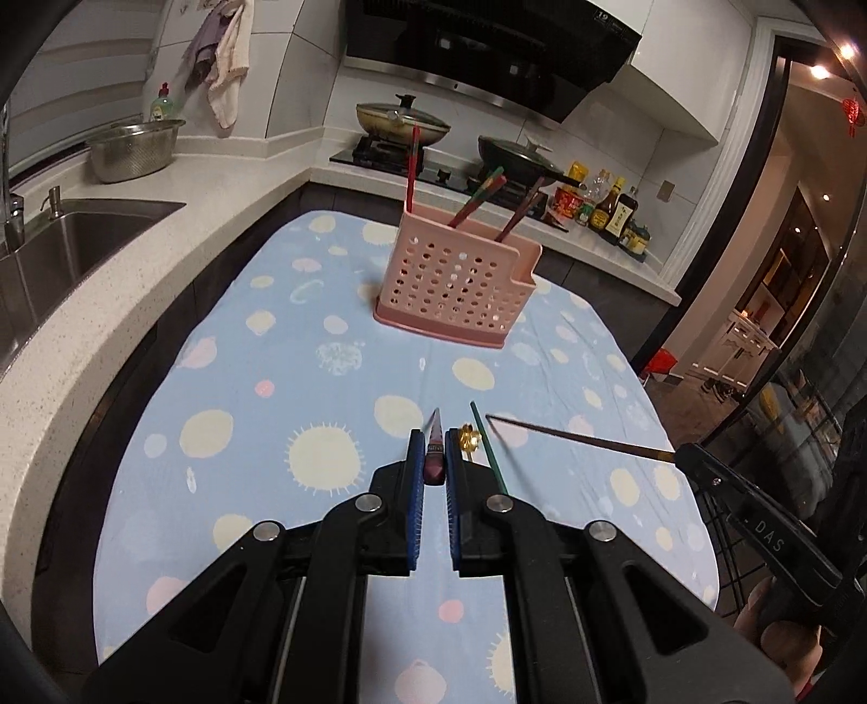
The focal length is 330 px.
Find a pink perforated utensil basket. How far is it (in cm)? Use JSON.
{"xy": [453, 284], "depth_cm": 38.8}
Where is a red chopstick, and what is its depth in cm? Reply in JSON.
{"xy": [413, 150], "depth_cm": 34.4}
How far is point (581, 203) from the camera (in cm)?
120.3
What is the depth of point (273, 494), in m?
0.219
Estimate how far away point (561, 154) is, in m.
1.207
